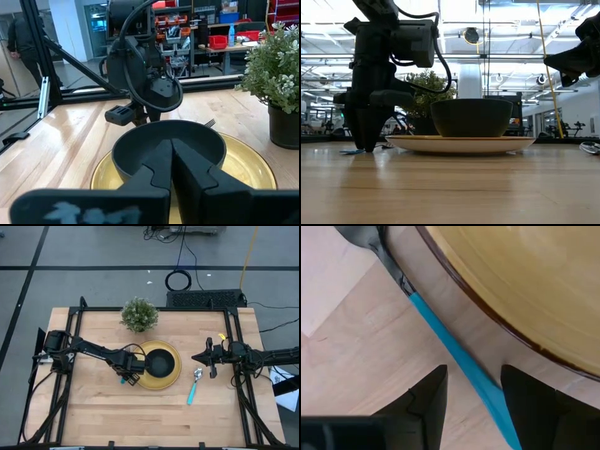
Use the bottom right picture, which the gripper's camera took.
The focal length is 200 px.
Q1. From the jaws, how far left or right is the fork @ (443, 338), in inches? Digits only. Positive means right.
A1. -0.7

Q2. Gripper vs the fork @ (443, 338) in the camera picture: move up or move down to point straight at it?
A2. up

